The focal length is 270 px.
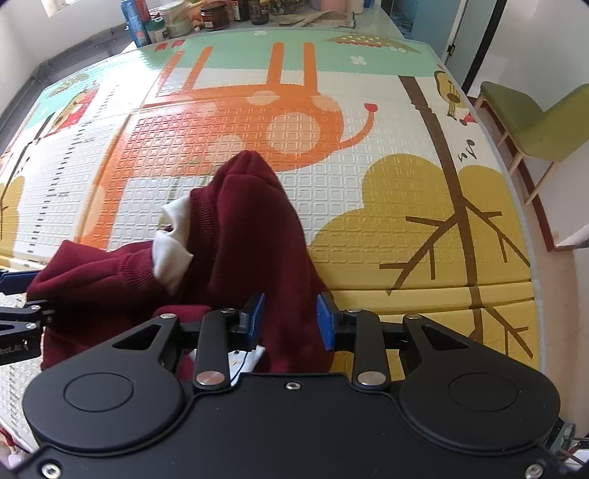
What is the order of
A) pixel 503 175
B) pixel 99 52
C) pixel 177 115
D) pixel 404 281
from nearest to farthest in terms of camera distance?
1. pixel 404 281
2. pixel 503 175
3. pixel 177 115
4. pixel 99 52

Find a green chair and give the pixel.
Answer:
(534, 122)

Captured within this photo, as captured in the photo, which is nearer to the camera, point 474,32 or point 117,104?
point 117,104

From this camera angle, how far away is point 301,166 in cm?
32.7

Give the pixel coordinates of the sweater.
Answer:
(250, 236)

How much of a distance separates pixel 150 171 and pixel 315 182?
222 mm

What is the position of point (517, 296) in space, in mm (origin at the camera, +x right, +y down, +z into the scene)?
(277, 76, 253)

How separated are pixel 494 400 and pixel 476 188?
0.357 meters

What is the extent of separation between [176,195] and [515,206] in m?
0.467

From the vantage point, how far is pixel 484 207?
303mm

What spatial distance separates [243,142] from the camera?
0.346 meters

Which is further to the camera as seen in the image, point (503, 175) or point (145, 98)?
point (145, 98)

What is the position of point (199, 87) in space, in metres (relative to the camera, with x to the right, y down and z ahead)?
(-0.169, -0.263, 0.421)

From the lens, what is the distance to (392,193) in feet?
1.013

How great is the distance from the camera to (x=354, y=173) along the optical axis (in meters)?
0.321

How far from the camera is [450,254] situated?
27.8 centimetres

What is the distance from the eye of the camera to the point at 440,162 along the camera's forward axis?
0.330 m

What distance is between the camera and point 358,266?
276 mm

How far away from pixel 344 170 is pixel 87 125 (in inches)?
19.71
